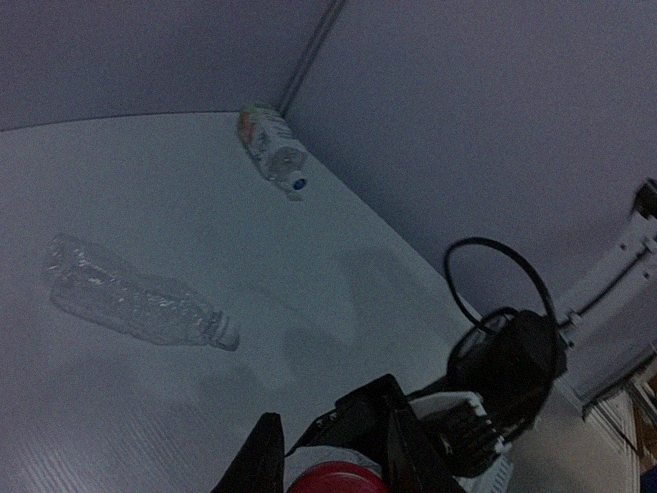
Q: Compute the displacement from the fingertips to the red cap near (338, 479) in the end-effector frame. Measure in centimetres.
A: 0.4 right, 0.4 down, 1.8 back
